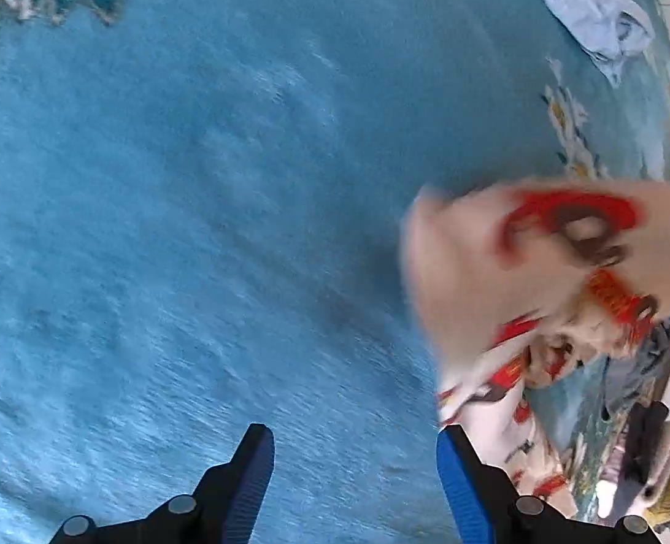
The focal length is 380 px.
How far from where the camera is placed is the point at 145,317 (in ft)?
0.469

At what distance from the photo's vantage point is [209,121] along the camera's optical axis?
15.0 centimetres

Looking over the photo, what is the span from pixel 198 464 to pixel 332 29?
9.22 inches

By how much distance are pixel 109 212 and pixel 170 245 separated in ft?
0.100

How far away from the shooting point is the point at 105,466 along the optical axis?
133 millimetres

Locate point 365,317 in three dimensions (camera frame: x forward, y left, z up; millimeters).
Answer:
(202, -16, -24)

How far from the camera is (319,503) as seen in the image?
19.8cm

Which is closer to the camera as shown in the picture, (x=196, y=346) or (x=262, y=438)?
(x=262, y=438)

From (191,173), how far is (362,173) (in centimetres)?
8.7

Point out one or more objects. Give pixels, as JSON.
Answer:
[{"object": "raised cloth", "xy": [578, 264]}]

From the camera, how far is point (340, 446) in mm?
202

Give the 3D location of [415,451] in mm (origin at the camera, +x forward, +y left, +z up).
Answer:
(236, -56, -124)

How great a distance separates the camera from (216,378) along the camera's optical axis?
6.37 inches

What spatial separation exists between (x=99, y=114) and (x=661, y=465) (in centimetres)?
89.0

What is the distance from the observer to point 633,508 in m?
0.445

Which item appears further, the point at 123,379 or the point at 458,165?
the point at 458,165

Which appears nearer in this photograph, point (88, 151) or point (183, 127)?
point (88, 151)

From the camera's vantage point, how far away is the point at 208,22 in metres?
0.142
